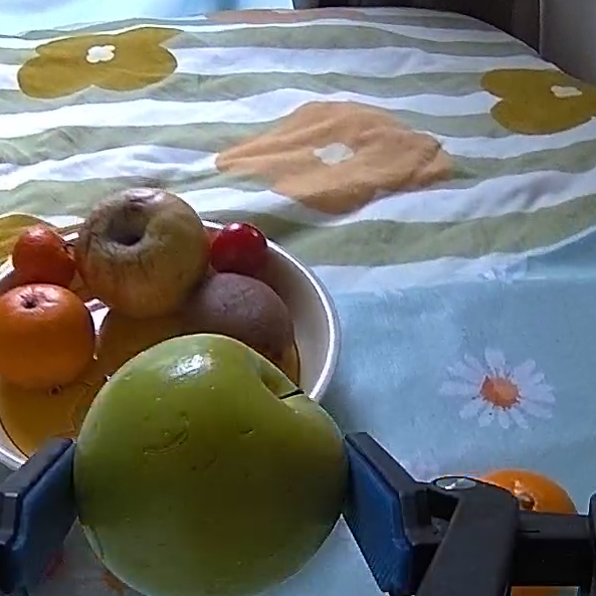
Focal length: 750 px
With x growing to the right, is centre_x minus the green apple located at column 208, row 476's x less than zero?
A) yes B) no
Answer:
B
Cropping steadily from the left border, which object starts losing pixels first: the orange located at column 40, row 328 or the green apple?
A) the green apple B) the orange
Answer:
B
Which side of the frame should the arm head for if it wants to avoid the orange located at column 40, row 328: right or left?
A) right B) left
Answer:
A
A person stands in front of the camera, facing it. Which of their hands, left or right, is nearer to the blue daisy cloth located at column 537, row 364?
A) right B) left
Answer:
B
